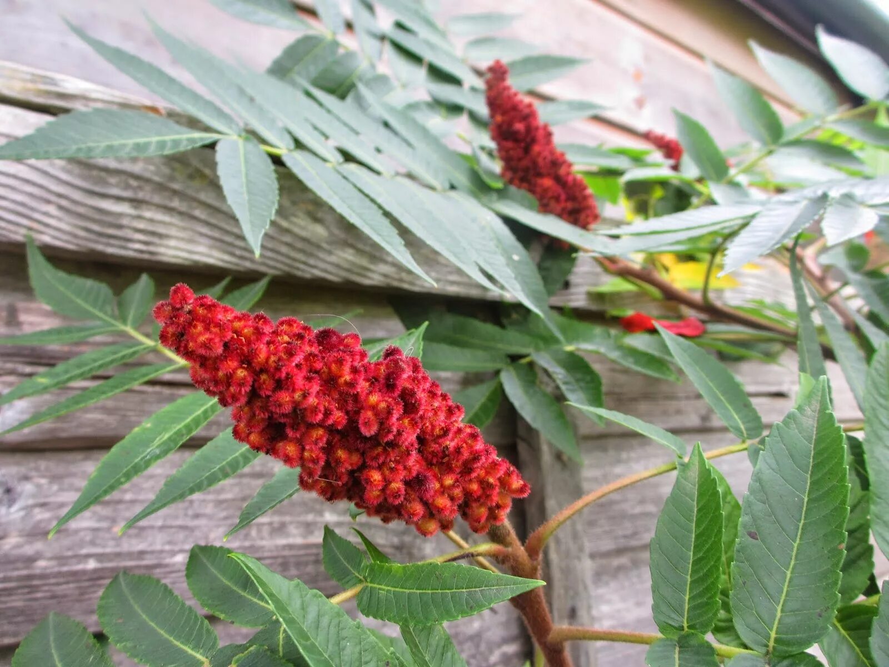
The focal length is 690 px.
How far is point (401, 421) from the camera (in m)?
0.255
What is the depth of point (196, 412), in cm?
32.4
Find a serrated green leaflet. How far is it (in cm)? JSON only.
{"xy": [792, 532], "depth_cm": 23.6}
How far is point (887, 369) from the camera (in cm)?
29.1
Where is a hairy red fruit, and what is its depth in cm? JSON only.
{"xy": [343, 416], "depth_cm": 25.3}
